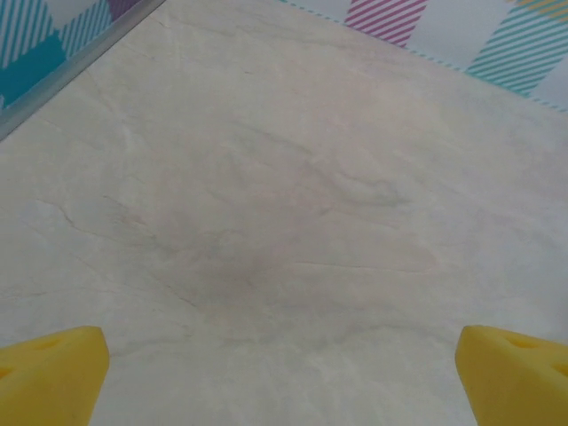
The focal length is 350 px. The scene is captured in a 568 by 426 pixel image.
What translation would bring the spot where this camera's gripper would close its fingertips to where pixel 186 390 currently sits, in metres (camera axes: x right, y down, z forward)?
(-0.056, 0.070, 0.115)

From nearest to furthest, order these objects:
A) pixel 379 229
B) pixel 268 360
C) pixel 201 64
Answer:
1. pixel 268 360
2. pixel 379 229
3. pixel 201 64

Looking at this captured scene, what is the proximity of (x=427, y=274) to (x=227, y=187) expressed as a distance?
0.18 metres

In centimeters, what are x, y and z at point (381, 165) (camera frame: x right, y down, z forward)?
(9.7, -4.6, 33.0)

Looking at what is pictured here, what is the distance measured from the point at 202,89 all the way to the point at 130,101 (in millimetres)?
69

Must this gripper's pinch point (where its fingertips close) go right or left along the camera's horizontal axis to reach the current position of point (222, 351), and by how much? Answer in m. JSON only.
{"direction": "left", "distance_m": 0.037}

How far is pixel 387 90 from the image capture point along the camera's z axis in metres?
0.39

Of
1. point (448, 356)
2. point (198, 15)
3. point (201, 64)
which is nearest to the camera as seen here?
point (448, 356)

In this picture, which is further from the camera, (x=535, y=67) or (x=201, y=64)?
(x=535, y=67)

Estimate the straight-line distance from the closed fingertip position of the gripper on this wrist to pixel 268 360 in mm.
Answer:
144

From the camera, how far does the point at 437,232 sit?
11.84 inches

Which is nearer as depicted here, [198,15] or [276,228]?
[276,228]

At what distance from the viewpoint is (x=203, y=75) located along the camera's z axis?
1.157 ft

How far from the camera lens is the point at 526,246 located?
311 mm

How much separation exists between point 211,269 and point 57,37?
12.65 inches

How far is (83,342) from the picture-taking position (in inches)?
3.29

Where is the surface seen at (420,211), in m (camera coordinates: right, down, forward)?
(0.126, -0.002, 0.310)

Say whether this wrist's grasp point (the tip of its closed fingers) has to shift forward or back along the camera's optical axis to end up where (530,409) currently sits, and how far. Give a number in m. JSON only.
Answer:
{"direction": "back", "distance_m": 0.024}

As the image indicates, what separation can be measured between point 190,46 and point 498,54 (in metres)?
0.38

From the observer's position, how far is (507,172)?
1.173 feet

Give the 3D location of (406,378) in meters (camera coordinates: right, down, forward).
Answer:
(0.086, 0.111, 0.233)

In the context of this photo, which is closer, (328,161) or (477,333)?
(477,333)

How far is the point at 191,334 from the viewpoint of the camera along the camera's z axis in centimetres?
22.4

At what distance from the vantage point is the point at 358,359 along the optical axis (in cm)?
23.4

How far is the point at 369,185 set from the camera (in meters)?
0.32

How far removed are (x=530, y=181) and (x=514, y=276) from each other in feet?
0.41

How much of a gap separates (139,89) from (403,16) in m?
0.34
